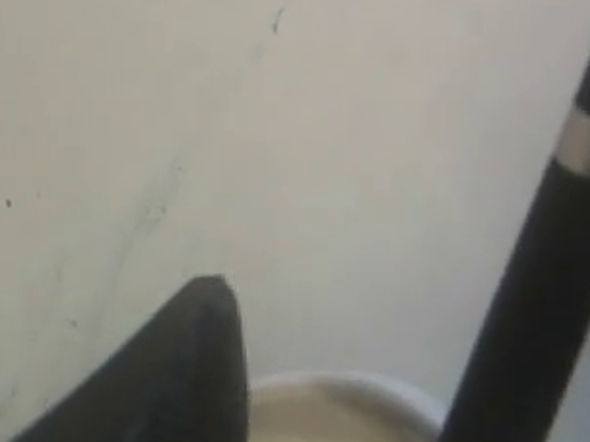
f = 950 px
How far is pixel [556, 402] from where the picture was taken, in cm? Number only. 10.1
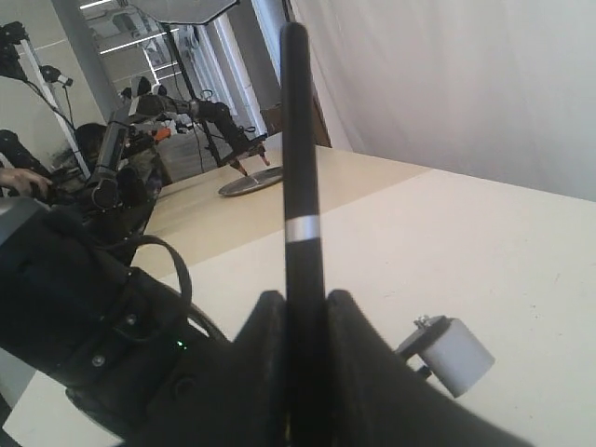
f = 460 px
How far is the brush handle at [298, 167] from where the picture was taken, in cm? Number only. 11.3
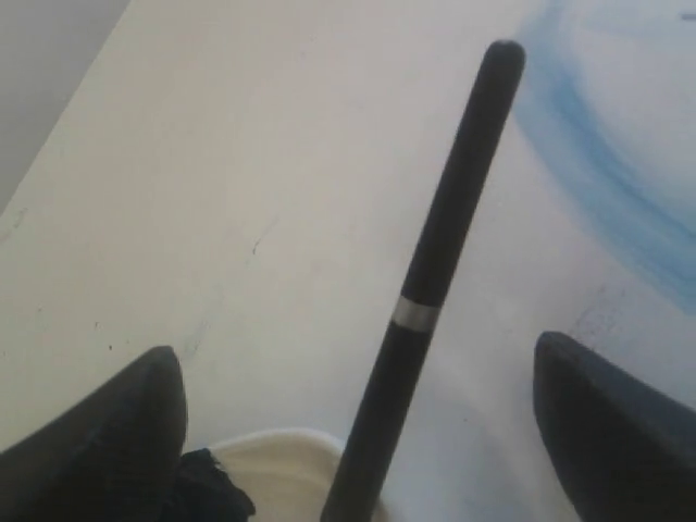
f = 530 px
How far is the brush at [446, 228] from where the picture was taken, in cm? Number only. 11.1
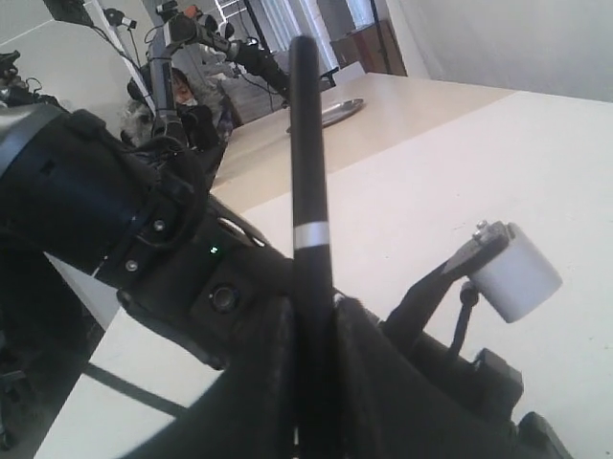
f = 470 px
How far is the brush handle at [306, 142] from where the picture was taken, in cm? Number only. 11.9
